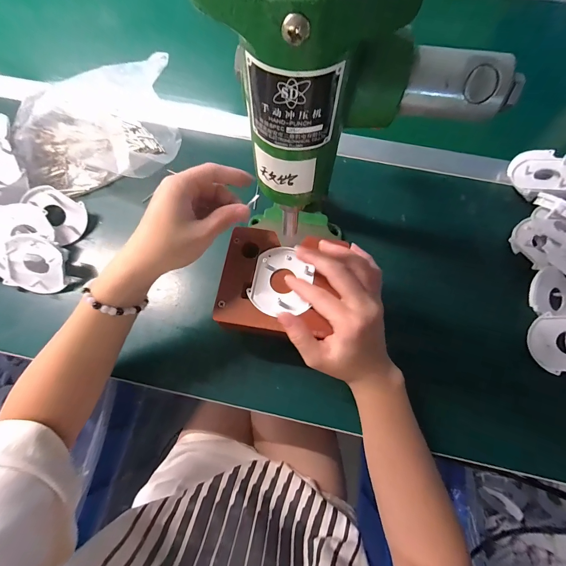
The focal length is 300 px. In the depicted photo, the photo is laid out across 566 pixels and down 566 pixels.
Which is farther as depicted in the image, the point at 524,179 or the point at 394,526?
the point at 524,179

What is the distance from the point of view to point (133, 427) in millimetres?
721

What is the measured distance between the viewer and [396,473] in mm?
271

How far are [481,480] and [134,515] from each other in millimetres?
611

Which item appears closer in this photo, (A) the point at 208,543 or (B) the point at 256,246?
(B) the point at 256,246

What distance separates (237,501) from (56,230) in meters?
0.400

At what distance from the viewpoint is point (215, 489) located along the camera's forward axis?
37.0 centimetres

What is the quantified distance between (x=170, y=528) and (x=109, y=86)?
0.563 m

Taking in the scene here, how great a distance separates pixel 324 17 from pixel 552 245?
1.261 feet

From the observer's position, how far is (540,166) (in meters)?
0.375

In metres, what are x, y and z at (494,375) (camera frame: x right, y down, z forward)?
(0.250, 0.110, 0.352)

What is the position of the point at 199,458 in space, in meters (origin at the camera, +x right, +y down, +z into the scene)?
(-0.119, 0.251, 0.424)

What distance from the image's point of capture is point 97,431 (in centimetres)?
51.2

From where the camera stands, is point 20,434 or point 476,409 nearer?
point 20,434

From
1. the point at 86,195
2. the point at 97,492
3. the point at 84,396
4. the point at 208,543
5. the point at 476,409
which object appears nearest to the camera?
the point at 84,396

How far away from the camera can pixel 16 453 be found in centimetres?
22.7

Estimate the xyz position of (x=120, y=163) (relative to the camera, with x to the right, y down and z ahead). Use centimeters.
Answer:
(-18.7, -13.8, 34.2)

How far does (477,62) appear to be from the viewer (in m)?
0.125

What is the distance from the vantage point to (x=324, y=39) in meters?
0.090

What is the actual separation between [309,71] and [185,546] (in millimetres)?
434

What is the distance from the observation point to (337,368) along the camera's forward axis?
0.799 ft

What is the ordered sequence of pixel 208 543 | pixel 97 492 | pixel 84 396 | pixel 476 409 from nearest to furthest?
pixel 84 396
pixel 208 543
pixel 476 409
pixel 97 492

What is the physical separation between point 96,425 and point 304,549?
0.387 metres
